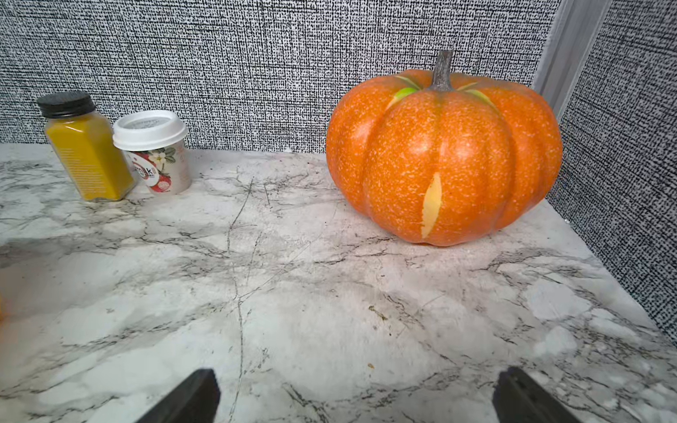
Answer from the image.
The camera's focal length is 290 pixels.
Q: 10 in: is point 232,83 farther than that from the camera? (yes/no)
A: yes
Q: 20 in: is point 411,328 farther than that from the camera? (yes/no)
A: no
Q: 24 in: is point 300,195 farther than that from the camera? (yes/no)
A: no
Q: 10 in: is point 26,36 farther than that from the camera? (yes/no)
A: yes
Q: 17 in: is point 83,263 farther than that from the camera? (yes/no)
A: no
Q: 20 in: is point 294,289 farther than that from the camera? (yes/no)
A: no
